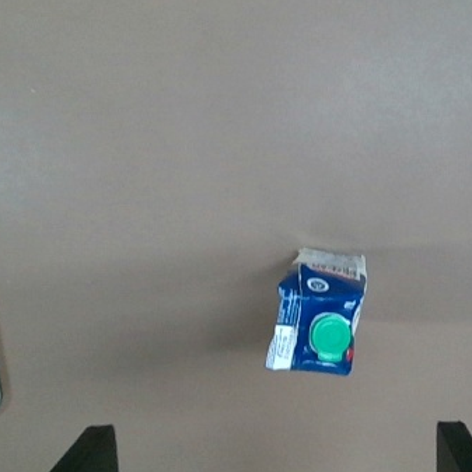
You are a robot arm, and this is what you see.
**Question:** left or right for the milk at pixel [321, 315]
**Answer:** Right

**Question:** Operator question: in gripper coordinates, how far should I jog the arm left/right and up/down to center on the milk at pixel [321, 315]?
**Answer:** Right 2.0 centimetres; down 3.2 centimetres

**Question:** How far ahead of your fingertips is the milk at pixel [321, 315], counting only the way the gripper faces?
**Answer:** Approx. 25.2 centimetres

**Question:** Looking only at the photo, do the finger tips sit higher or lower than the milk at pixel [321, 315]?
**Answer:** Lower

